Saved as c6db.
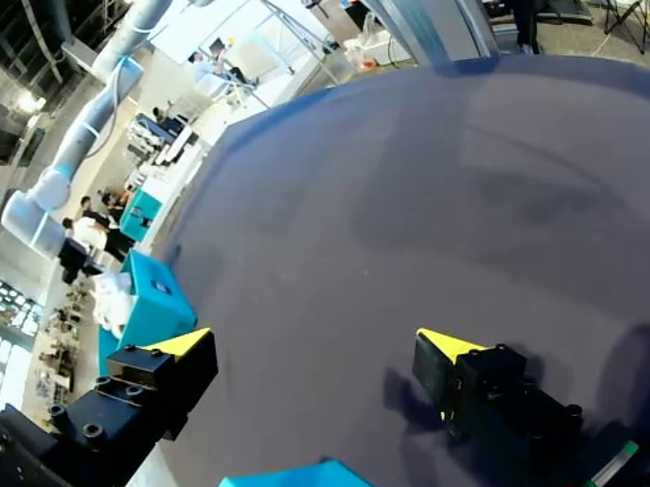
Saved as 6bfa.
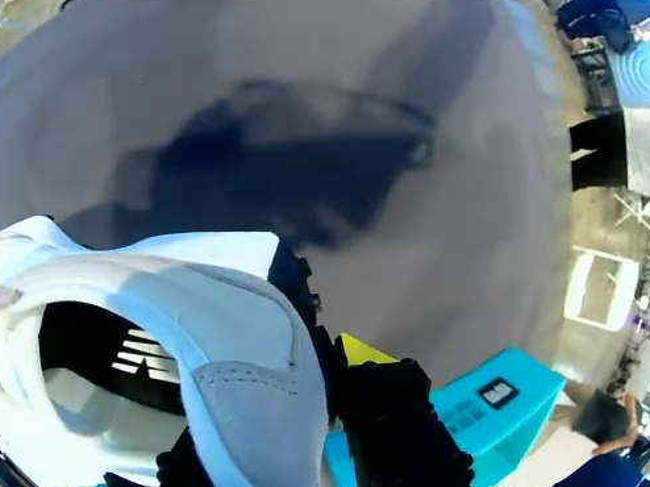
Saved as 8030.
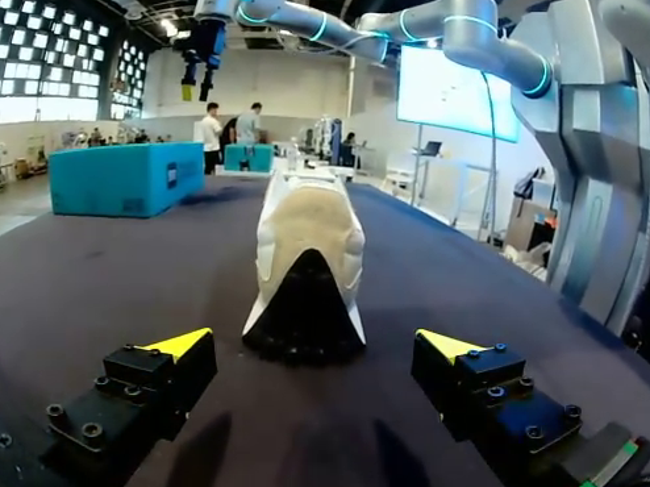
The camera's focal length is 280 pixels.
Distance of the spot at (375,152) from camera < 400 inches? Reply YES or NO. YES
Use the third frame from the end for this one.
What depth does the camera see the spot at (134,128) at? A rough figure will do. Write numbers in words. one hundred fifty-five inches
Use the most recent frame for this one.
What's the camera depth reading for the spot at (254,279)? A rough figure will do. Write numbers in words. twelve inches
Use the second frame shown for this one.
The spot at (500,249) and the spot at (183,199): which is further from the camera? the spot at (500,249)
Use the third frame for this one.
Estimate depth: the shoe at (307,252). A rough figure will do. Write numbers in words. six inches
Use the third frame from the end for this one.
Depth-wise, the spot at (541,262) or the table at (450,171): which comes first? the spot at (541,262)
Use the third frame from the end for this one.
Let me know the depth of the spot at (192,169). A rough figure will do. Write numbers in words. sixty inches
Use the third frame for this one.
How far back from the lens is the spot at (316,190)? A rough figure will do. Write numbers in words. seven inches
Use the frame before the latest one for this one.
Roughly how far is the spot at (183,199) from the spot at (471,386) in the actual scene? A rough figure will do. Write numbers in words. eighteen inches
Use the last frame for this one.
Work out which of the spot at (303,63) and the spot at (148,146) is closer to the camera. the spot at (148,146)
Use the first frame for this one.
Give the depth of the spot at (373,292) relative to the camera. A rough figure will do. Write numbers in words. twelve inches
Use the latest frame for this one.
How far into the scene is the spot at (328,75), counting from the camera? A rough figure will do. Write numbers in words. two hundred fifty inches
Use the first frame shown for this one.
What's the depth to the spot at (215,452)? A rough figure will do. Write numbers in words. thirteen inches
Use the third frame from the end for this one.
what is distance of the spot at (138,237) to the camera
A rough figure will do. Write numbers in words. fifty-five inches
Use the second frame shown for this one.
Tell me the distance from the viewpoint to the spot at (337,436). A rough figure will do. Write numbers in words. thirteen inches
